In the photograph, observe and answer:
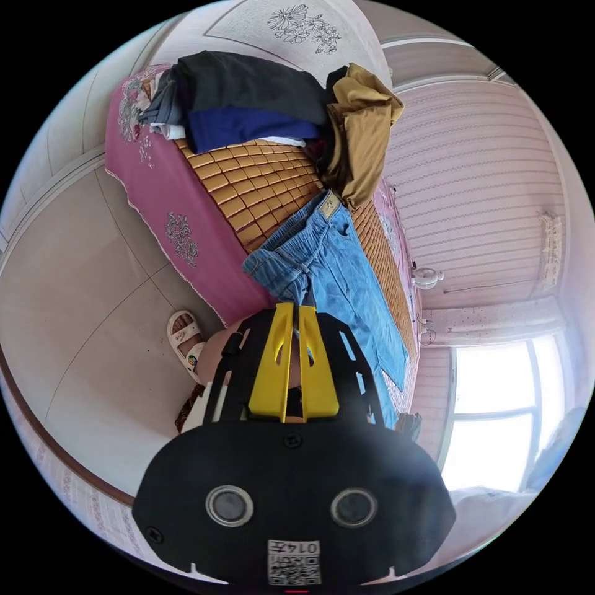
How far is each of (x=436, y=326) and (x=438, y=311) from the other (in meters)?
0.298

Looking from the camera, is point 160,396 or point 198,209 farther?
point 160,396

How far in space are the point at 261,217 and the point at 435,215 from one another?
224.7cm

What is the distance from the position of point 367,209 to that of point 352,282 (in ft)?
1.602

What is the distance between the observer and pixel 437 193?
130.8 centimetres

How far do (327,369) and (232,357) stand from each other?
0.152 feet

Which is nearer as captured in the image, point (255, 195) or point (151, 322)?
point (255, 195)

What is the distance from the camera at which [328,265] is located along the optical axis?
0.359 metres

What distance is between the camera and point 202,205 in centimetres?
21.2

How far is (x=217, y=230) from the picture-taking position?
0.234 metres

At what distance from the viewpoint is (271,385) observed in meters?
0.069

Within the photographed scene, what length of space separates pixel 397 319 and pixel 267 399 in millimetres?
993

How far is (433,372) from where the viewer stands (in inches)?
68.23

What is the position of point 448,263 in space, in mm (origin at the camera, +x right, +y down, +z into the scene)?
(2004, -537, 1785)

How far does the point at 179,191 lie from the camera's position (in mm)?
207

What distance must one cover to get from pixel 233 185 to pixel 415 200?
2.171 meters

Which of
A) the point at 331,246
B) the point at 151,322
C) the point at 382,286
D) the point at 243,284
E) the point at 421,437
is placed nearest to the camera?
the point at 243,284

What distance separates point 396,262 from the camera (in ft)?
3.342

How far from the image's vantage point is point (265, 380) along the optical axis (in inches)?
2.79

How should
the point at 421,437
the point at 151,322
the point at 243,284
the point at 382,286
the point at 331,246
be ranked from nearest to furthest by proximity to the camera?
the point at 243,284 → the point at 331,246 → the point at 151,322 → the point at 382,286 → the point at 421,437

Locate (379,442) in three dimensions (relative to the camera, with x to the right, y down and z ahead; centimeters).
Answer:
(2.7, 4.6, 4.3)

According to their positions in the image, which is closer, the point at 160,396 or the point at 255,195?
the point at 255,195

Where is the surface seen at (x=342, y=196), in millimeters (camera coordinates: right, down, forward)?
(122, -302, 429)
